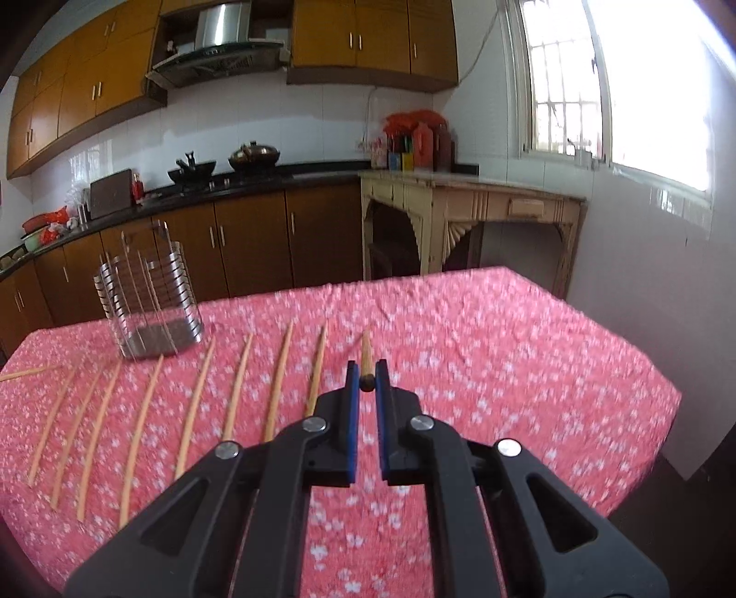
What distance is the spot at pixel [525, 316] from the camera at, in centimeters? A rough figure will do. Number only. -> 41
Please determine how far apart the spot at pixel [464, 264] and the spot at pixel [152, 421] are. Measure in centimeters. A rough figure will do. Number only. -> 177
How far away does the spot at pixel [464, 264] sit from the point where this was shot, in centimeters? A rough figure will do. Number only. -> 173
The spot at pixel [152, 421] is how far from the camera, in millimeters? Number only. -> 212
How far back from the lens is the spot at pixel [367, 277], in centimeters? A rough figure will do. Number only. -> 156
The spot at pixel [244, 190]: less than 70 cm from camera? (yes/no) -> no
